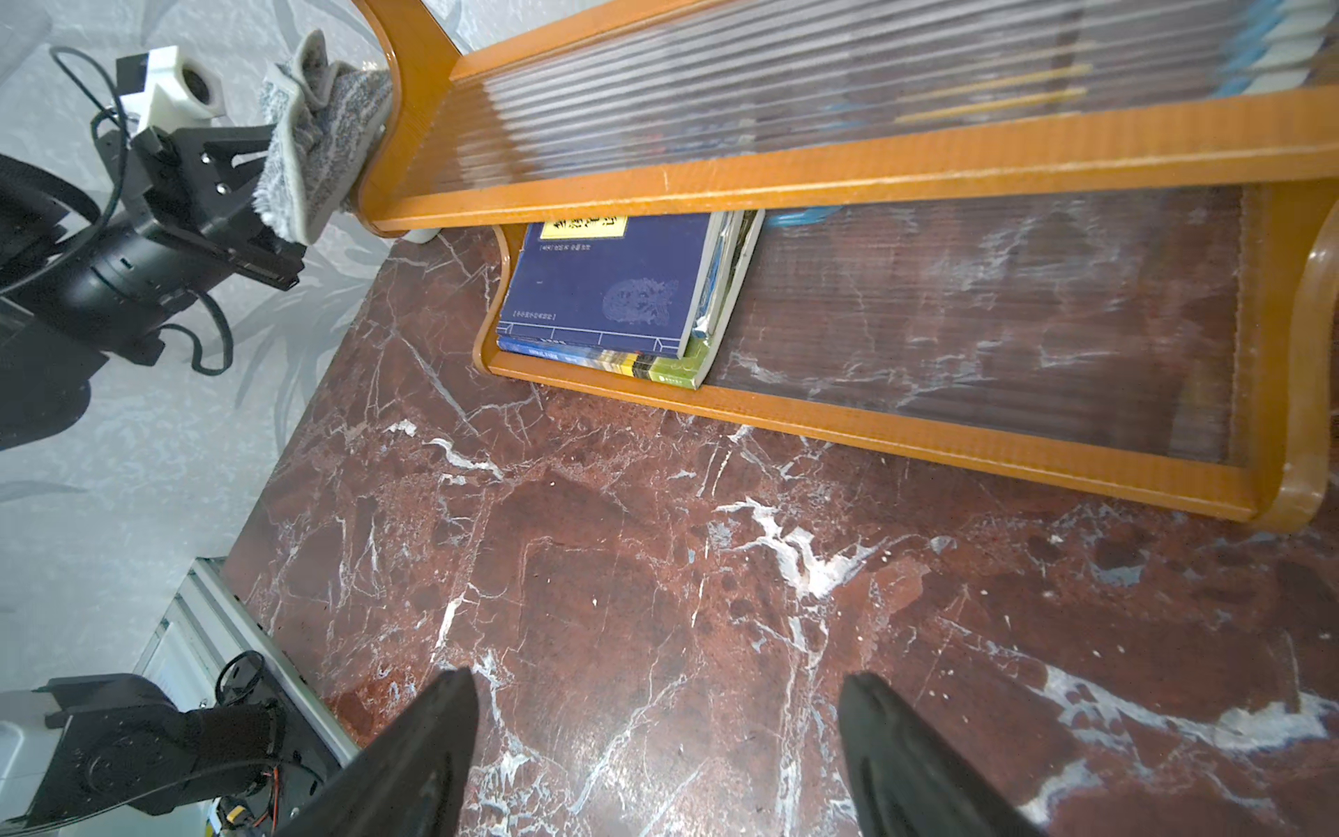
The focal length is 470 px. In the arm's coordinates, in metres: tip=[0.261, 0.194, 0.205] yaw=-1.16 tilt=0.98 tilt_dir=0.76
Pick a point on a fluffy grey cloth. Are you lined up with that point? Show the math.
Fluffy grey cloth: at (323, 102)
Where the gripper would land if it went straight down: (824, 668)
Error right in the image ≈ -0.231 m
Error up in the image ≈ 0.304 m
Image right, in the arm's axes = (cos(yaw), sin(yaw)) = (cos(-1.16), sin(-1.16)) = (0.399, -0.917)
Image up, in the arm's axes = (-sin(yaw), cos(yaw)) = (0.917, 0.399)
Move = error right × image right + error up × image up = -0.231 × (0.399, -0.917) + 0.304 × (0.917, 0.399) = (0.187, 0.333) m
Goal = tip + move = (0.261, 0.194) + (0.187, 0.333) = (0.448, 0.527) m
Length of the move = √(0.187² + 0.333²) = 0.382 m
Lined up (within 0.02 m)? 0.382 ≥ 0.02, so no
